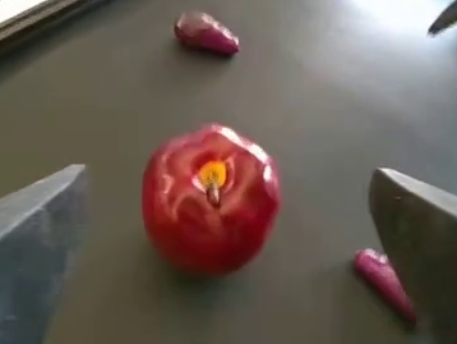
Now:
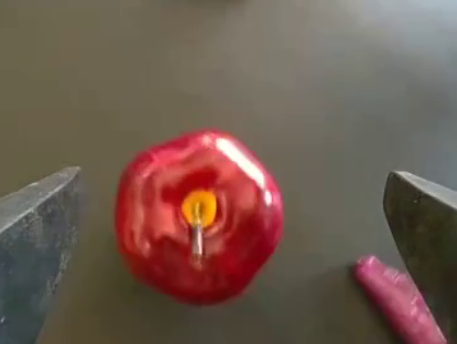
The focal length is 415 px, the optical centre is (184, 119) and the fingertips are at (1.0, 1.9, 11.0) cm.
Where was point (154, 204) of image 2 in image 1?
[178, 174]
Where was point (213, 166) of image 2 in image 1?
[221, 145]
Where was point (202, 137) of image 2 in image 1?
[210, 128]
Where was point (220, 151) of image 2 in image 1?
[225, 135]
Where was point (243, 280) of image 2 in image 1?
[254, 240]
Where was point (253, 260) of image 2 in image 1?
[262, 216]
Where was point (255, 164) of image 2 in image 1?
[253, 146]
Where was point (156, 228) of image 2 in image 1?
[180, 191]
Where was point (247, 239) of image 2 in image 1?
[254, 201]
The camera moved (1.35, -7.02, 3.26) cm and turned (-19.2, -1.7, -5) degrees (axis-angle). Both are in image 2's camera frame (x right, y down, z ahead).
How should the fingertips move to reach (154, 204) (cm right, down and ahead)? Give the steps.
In image 1: (178, 174)
Lens distortion: small
With the camera's turn undone = (178, 174) rotated by (19.2, 1.7, 5) degrees = (192, 33)
Disparity in y = 33 - 204 = -171 px
Pixels from centre = 33 - 119 = -86 px
Depth = (focal length * move down - pixels from centre * move ahead) / disparity = (415 * (-7.02) - (-86) * 3.26) / (-171) = (-2913.3 - (-280.36)) / (-171) = -2632.94 / (-171) = 15.4 cm
Right of the camera = (x - centre x) * depth / focal length = (154 - 184) * 15.4 / 415 = -1.1 cm
Down from the camera = (y - centre y) * depth / focal length = (204 - 119) * 15.4 / 415 = 3.2 cm
From the fingertips = (right, down, depth) - fingertips = (-1.1, 3.2, 15.4) - (1.0, 1.9, 11.0) = (-2.1, 1.3, 4.4) cm
Would the fingertips close on that exact spot? no
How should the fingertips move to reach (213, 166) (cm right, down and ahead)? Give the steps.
In image 1: (221, 145)
Lens distortion: small
With the camera's turn undone = (221, 145) rotated by (19.2, 1.7, 5) degrees = (239, 7)
Disparity in y = 7 - 166 = -159 px
Pixels from centre = 7 - 119 = -112 px
Depth = (focal length * move down - pixels from centre * move ahead) / disparity = (415 * (-7.02) - (-112) * 3.26) / (-159) = (-2913.3 - (-365.12)) / (-159) = -2548.18 / (-159) = 16.0 cm
Right of the camera = (x - centre x) * depth / focal length = (213 - 184) * 16.0 / 415 = 1.1 cm
Down from the camera = (y - centre y) * depth / focal length = (166 - 119) * 16.0 / 415 = 1.8 cm
From the fingertips = (right, down, depth) - fingertips = (1.1, 1.8, 16.0) - (1.0, 1.9, 11.0) = (0.1, -0.1, 5.0) cm
Would the fingertips close on that exact spot? no
